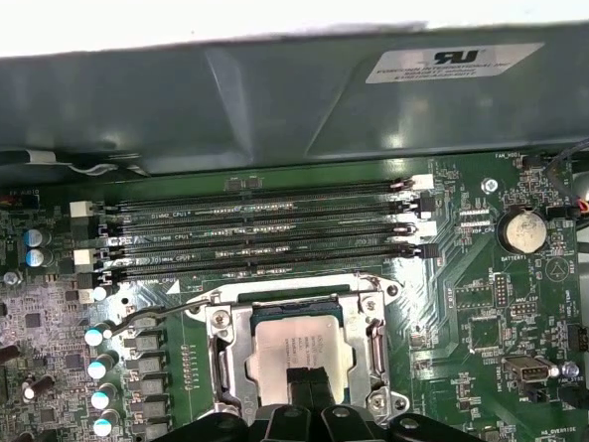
| depth of the spot at pixel 447,302 | 19.2cm |
| measured depth of the spot at pixel 279,384 | 17.6cm |
| camera range to the spot at pixel 79,326 | 17.8cm |
| Euclidean the spot at pixel 79,326–the spot at pixel 208,289 | 6.2cm |
